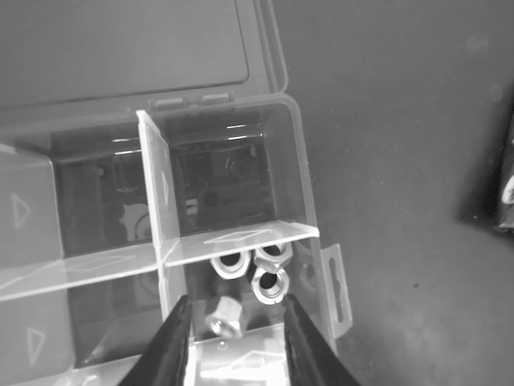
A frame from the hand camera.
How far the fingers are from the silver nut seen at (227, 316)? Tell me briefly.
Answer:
Right now, the silver nut seen at (227, 316) is 48 mm from the gripper tips.
